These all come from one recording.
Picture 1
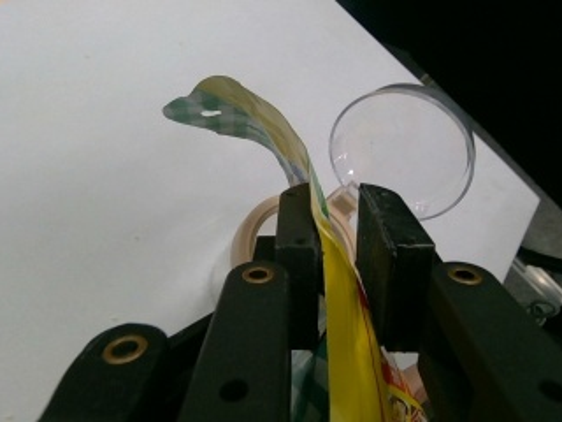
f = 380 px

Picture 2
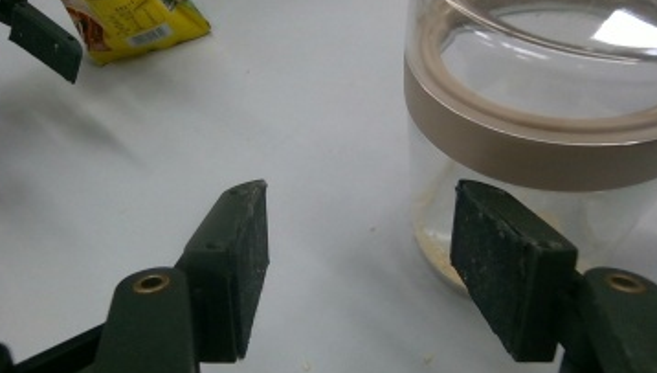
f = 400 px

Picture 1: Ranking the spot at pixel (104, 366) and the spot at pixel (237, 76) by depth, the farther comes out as the spot at pixel (237, 76).
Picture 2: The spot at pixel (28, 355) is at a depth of 18 cm.
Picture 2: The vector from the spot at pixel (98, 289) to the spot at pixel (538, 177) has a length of 20 cm.
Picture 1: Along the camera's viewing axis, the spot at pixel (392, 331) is 8 cm out.
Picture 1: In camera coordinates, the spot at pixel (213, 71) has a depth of 37 cm.
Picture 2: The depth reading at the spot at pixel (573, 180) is 10 cm.
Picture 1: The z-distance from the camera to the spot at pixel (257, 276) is 8 cm.
